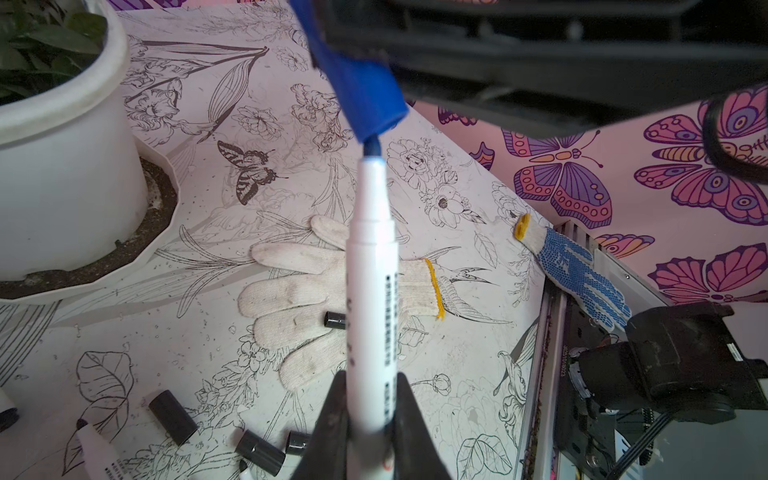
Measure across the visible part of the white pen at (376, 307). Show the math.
Actual size ≈ 1.3 cm
Opposite edges: (347, 307), (397, 307)
Apparent size = 397 − 347 = 50 px
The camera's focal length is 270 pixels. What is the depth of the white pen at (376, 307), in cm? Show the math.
Depth = focal length × actual size / apparent size = 270 × 1.3 / 50 = 7.0 cm
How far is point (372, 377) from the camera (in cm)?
6.9
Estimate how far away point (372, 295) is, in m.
0.07
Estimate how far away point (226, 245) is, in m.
0.27
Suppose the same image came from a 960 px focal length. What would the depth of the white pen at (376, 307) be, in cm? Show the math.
Depth = focal length × actual size / apparent size = 960 × 1.3 / 50 = 25.0 cm
